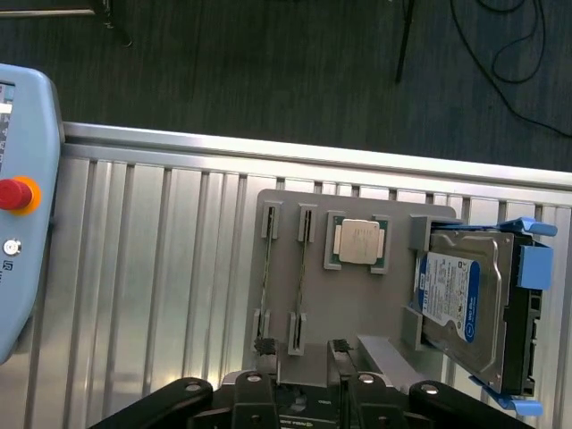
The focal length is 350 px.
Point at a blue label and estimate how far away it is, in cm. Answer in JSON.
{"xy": [475, 270], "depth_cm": 25.1}
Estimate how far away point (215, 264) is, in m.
0.371
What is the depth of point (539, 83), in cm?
126.1
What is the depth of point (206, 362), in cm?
36.8
